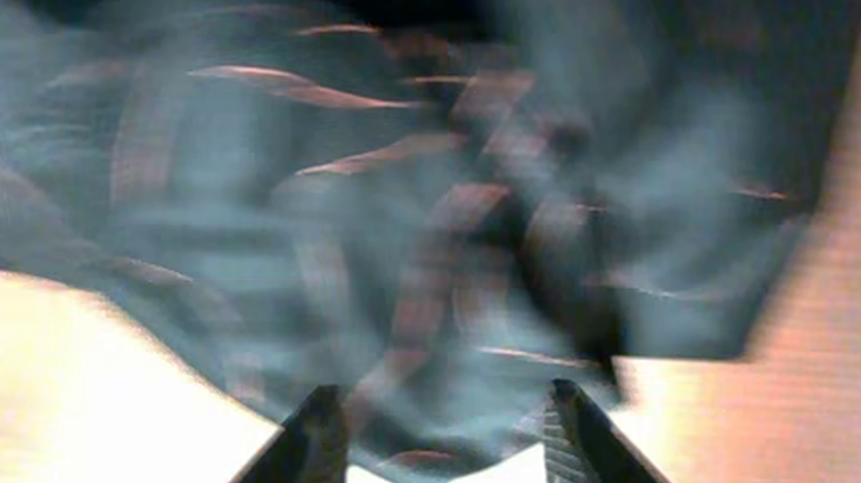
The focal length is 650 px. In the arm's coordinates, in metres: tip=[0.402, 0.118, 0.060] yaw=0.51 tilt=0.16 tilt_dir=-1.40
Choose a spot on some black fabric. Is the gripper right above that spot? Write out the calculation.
Black fabric: pixel (382, 102)
Where the gripper would land: (457, 194)
Gap right in the image ≈ -0.017 m
Gap up in the image ≈ 0.021 m
Image right, in the arm's axes = (cos(yaw), sin(yaw)) = (cos(0.51), sin(0.51)) = (0.873, 0.488)
Image up, in the arm's axes = (-sin(yaw), cos(yaw)) = (-0.488, 0.873)
Move = gap right × image right + gap up × image up = -0.017 × (0.873, 0.488) + 0.021 × (-0.488, 0.873) = (-0.025, 0.010) m
New position = tip + move = (0.402, 0.118) + (-0.025, 0.010) = (0.377, 0.128) m
Length of the move = √((-0.025)² + 0.010²) = 0.027 m
Lined up (within 0.02 m)? 0.027 ≥ 0.02, so no
